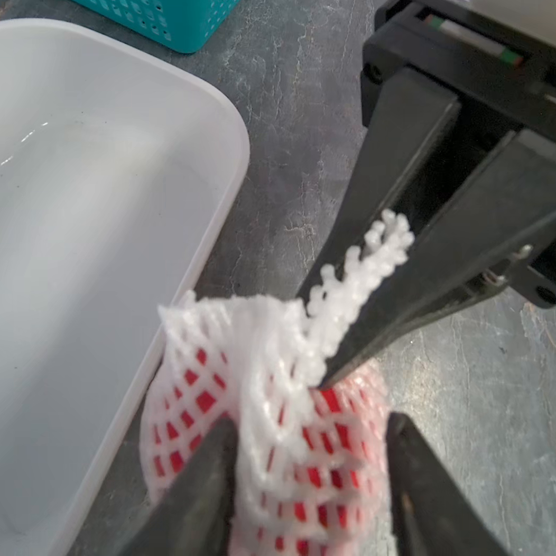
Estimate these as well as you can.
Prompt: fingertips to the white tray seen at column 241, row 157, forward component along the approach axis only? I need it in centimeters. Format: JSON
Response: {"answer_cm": 13.1}

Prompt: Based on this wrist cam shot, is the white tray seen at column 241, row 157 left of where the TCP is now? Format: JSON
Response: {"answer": true}

